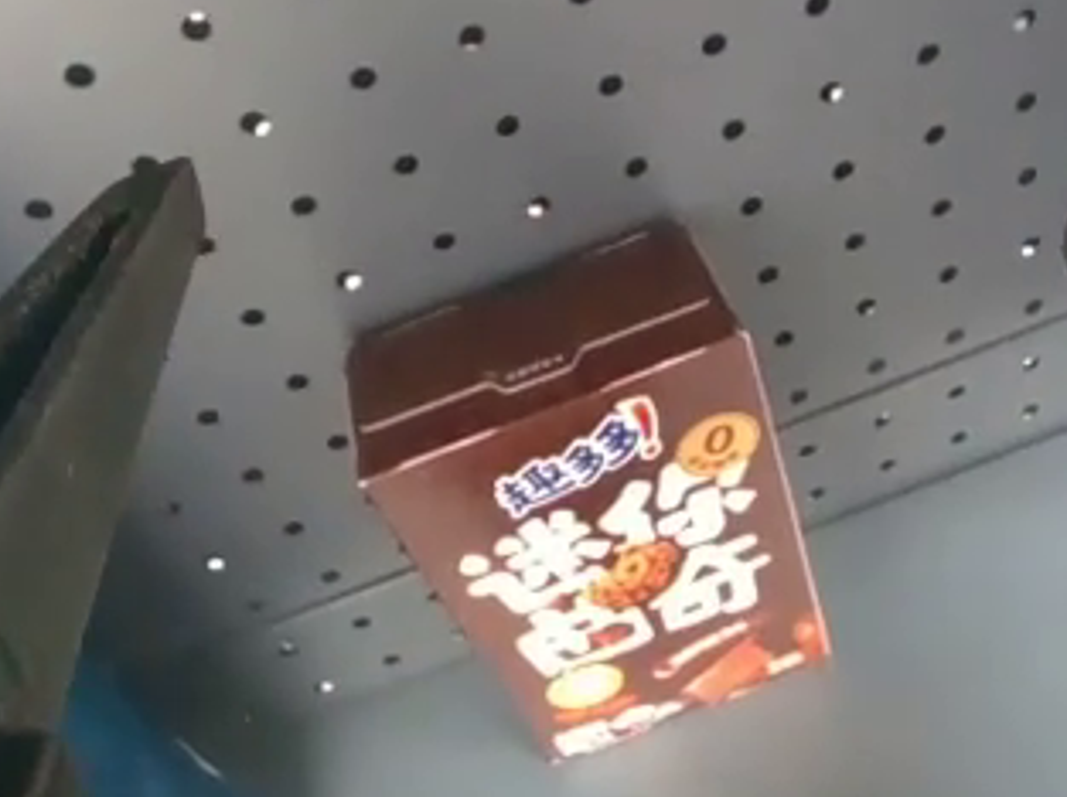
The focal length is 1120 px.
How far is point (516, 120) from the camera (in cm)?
25.0
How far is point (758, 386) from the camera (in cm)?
25.1
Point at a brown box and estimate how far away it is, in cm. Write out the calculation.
Location: (570, 478)
Edge pixels: (420, 565), (767, 433)
Size in the image = sqrt((767 - 420)^2 + (565 - 433)^2) = 371 px
Actual size: about 8.7 cm
Depth = focal length * actual size / size in the image = 1120 * 8.7 / 371 = 26.3 cm
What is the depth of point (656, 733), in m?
0.344
